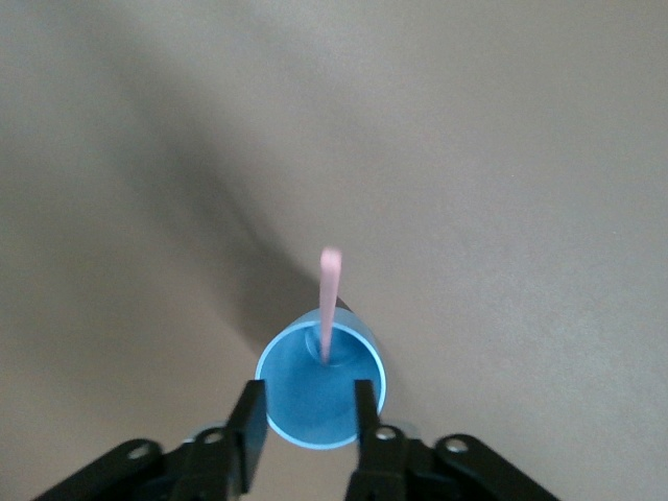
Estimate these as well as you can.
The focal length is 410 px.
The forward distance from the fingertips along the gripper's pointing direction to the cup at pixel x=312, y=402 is 4.7 inches.
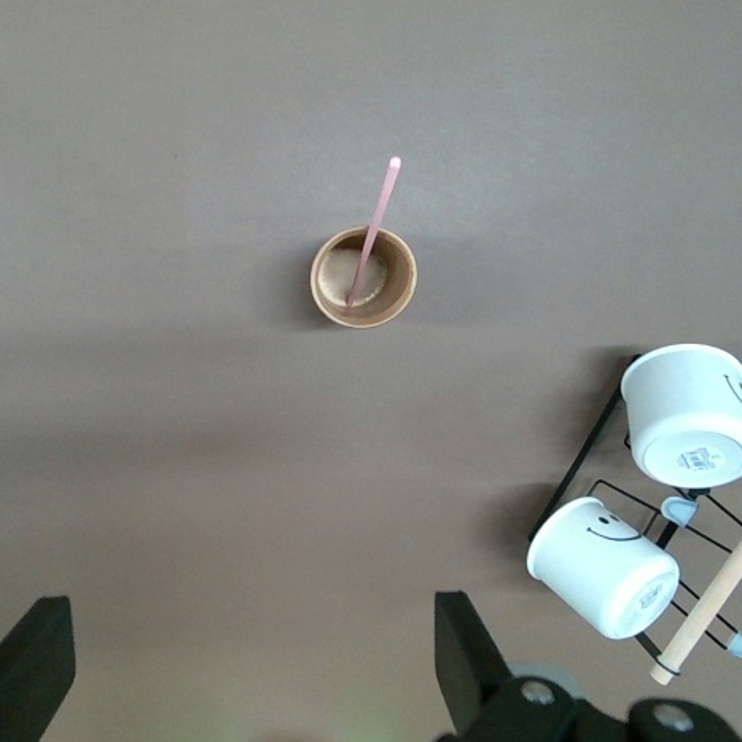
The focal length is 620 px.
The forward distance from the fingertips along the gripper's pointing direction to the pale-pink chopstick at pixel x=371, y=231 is 13.1 inches.
